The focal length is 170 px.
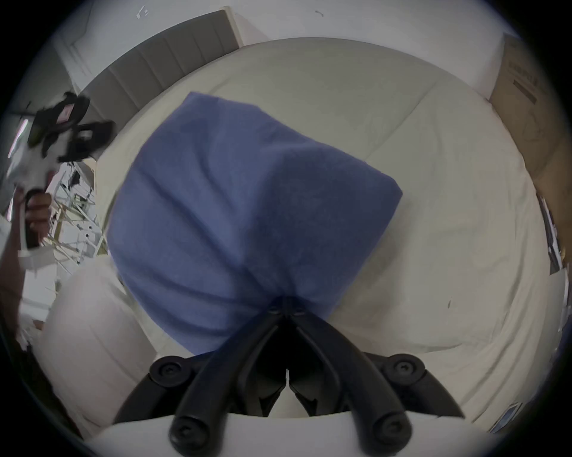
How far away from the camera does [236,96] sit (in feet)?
0.763

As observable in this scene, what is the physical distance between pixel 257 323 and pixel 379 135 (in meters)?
0.199

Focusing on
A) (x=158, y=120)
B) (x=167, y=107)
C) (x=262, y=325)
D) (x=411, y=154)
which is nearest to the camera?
(x=262, y=325)

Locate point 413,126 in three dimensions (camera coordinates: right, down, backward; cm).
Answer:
(15.9, -12.8, -14.6)

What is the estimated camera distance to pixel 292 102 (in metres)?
0.191

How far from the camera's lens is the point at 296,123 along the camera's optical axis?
16.9 cm

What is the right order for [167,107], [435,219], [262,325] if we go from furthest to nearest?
[167,107] > [435,219] > [262,325]

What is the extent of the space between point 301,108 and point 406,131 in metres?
0.133

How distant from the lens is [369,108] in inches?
6.53

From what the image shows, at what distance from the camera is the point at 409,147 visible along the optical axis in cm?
13.5

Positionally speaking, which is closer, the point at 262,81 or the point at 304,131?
the point at 304,131

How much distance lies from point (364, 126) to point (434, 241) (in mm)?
139

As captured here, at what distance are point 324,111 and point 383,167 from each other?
0.344 ft

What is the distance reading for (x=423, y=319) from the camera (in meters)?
0.098

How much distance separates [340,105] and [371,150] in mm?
91

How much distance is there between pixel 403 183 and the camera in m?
0.123

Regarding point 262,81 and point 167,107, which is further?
point 167,107

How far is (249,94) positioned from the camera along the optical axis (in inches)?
8.91

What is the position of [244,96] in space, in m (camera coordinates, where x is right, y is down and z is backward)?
(-0.070, -0.225, -0.225)

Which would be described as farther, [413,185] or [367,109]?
[367,109]

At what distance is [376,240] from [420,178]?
0.262 ft

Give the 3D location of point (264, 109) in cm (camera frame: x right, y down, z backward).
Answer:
(-3.0, -16.5, -19.5)

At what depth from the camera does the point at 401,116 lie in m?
0.155
